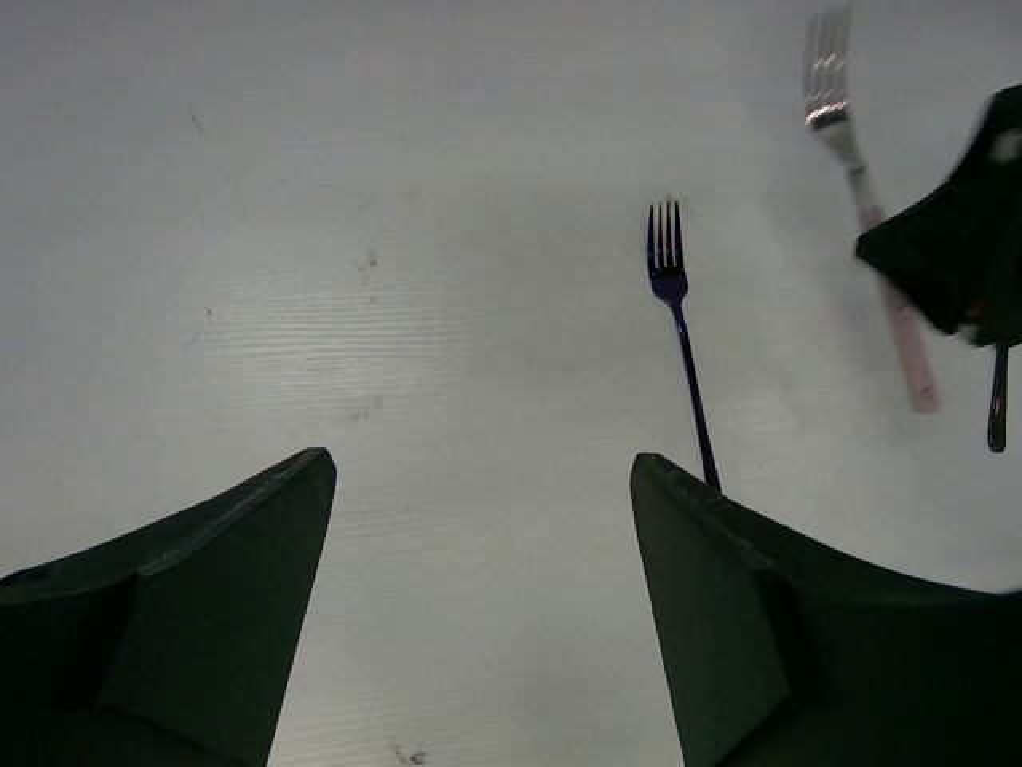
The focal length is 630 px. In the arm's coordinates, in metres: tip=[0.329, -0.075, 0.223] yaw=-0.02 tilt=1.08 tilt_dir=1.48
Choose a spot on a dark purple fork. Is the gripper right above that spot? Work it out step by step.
Dark purple fork: pixel (665, 259)
Going straight down, the gripper lands at: (441, 493)
Offset right in the picture ≈ 0.131 m
Offset up in the picture ≈ 0.143 m
Picture right, in the arm's axes = (cos(yaw), sin(yaw)) = (cos(-0.02), sin(-0.02)) = (1.000, -0.020)
Picture up, in the arm's axes = (-sin(yaw), cos(yaw)) = (0.020, 1.000)
Move = offset right × picture right + offset up × picture up = 0.131 × (1.000, -0.020) + 0.143 × (0.020, 1.000) = (0.134, 0.140) m
Goal = tip + move = (0.329, -0.075) + (0.134, 0.140) = (0.463, 0.065) m
Length of the move = √(0.134² + 0.140²) = 0.194 m
Lined up (within 0.02 m)? 0.194 ≥ 0.02, so no
